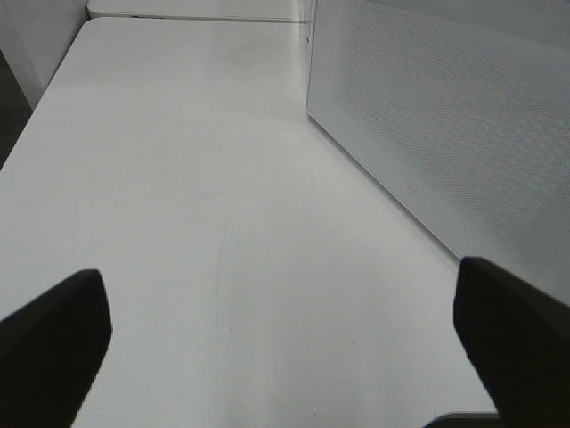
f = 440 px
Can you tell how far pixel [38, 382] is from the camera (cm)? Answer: approx. 9.0 centimeters
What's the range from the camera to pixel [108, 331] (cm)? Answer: approx. 12.2 centimeters
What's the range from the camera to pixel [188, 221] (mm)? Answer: approx. 448 millimeters
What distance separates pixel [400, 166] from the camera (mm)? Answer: approx. 440 millimeters
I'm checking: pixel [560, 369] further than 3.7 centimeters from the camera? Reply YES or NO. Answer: YES
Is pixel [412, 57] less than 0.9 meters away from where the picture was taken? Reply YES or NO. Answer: YES
